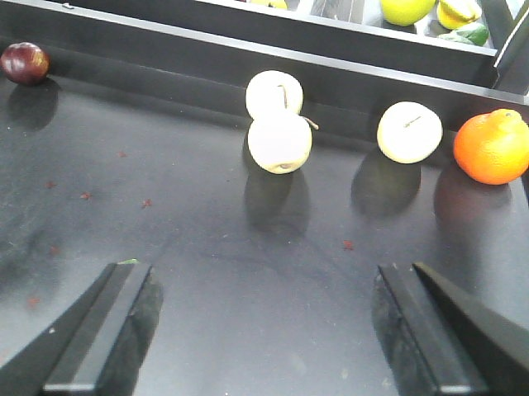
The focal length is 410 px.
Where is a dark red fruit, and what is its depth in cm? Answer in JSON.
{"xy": [25, 63], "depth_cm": 59.1}
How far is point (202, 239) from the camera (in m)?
0.468
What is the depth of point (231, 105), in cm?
63.8
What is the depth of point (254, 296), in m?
0.426
